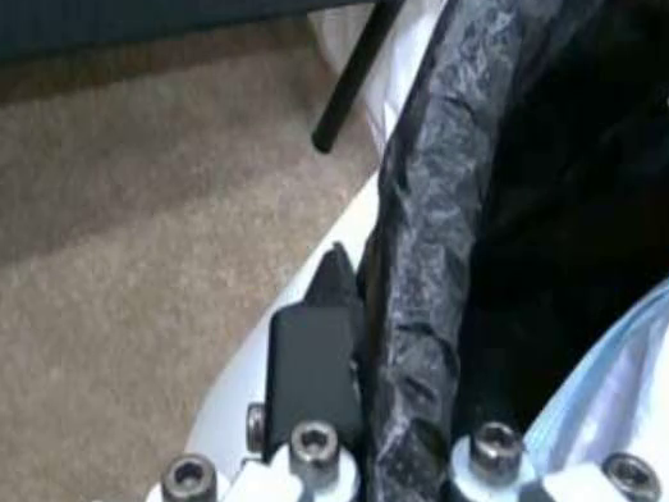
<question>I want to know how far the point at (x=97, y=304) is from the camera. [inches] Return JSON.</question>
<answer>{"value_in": 20.5}</answer>
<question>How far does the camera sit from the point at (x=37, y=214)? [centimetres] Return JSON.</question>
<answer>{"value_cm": 53.0}</answer>
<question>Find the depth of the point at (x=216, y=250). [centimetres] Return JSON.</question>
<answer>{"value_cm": 60.6}</answer>
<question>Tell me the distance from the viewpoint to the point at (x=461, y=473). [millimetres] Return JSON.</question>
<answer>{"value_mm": 89}</answer>
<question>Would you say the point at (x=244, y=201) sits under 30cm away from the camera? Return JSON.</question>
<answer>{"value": false}</answer>
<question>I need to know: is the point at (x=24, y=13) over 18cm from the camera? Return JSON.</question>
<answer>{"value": true}</answer>
